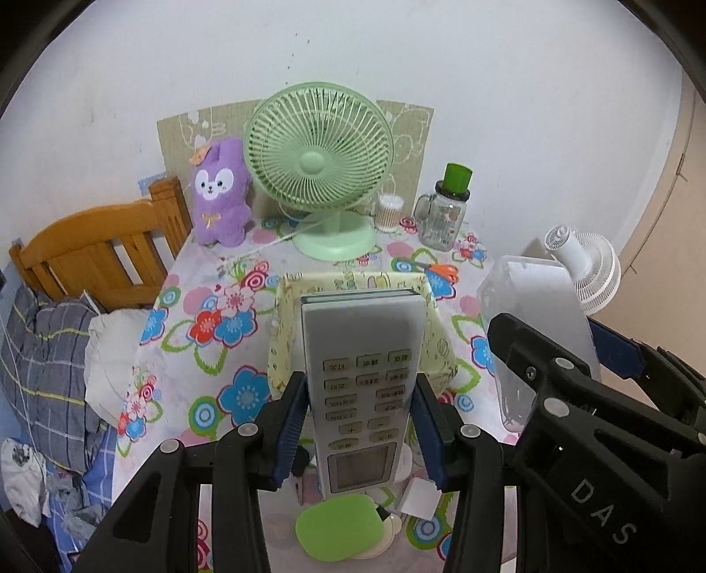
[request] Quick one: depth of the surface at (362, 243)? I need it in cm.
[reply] 53.1 cm
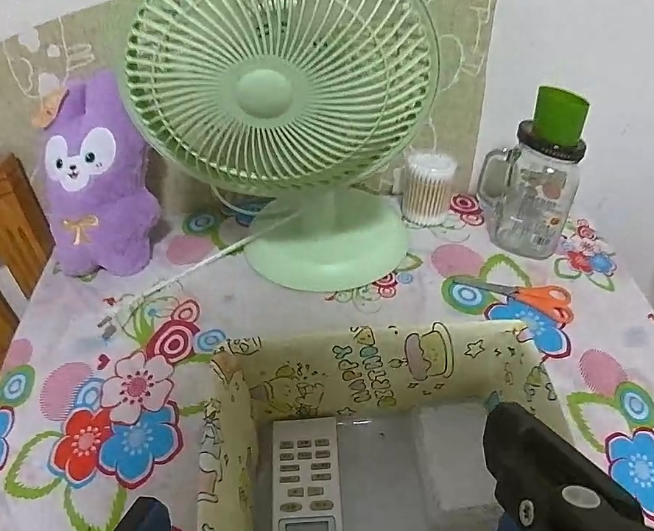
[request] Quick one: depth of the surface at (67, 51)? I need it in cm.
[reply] 40.4 cm
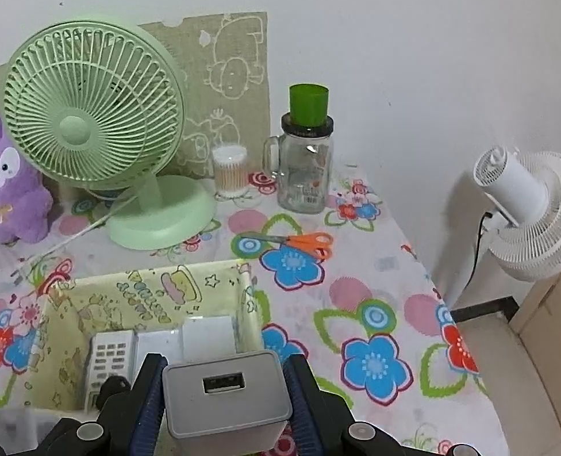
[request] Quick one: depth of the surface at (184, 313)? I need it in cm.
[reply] 34.0 cm
